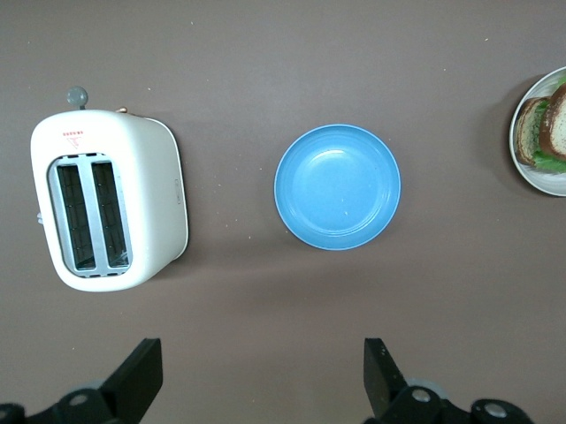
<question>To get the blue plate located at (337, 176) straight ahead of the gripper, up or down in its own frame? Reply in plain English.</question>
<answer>Go up.</answer>
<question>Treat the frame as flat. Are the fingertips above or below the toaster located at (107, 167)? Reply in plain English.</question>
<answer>The fingertips appear below the toaster located at (107, 167) in the frame.</answer>
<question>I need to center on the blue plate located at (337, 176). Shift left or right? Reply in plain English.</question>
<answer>I'm going with right.</answer>
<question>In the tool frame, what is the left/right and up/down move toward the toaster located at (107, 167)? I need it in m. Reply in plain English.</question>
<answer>You'd go 0.208 meters left and 0.099 meters up.</answer>
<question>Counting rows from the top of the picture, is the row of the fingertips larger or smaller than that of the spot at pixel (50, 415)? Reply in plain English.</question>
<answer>The row number is smaller for the fingertips.</answer>
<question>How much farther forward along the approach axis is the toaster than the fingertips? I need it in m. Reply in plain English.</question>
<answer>0.261 meters or so.</answer>
